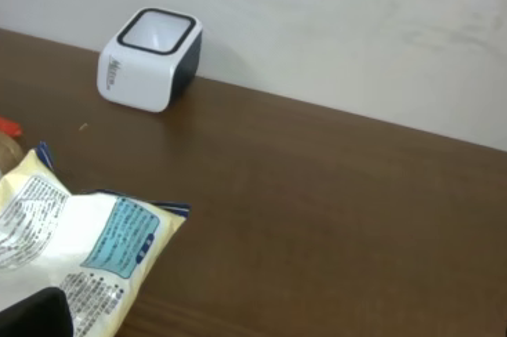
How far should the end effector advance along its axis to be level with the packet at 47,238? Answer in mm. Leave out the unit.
164
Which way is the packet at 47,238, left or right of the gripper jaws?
left
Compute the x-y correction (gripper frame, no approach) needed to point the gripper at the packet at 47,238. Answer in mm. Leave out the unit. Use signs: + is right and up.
[-155, -100]
